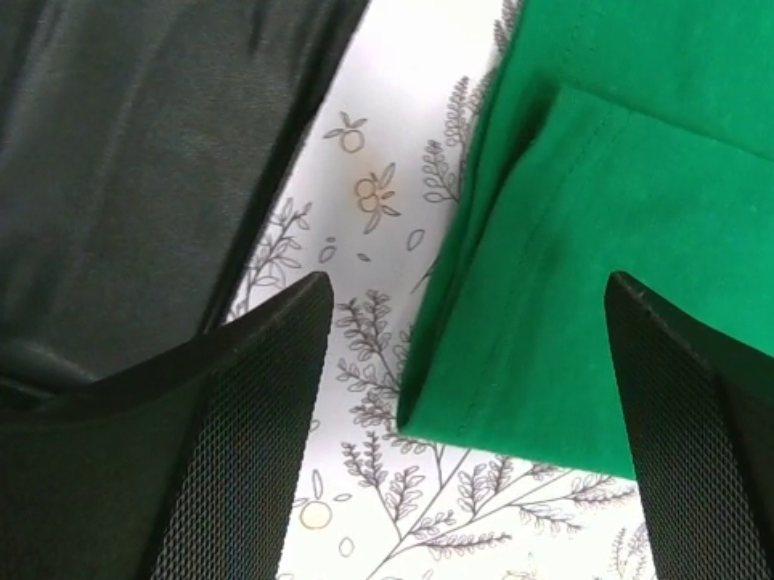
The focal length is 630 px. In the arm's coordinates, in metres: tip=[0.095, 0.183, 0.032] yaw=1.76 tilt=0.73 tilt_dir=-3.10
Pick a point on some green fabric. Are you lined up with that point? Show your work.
Green fabric: at (734, 111)
Spot straight below the gripper: (461, 274)
Offset right in the picture ≈ 0.074 m
Offset up in the picture ≈ 0.042 m
Picture right, in the arm's axes = (cos(yaw), sin(yaw)) = (cos(1.76), sin(1.76)) = (-0.188, 0.982)
Picture up, in the arm's axes = (-sin(yaw), cos(yaw)) = (-0.982, -0.188)
Move = offset right × picture right + offset up × picture up = 0.074 × (-0.188, 0.982) + 0.042 × (-0.982, -0.188) = (-0.055, 0.065) m
New position = tip + move = (0.095, 0.183) + (-0.055, 0.065) = (0.040, 0.248) m
Length of the move = √((-0.055)² + 0.065²) = 0.085 m
Lined up (within 0.02 m)? 0.085 ≥ 0.02, so no
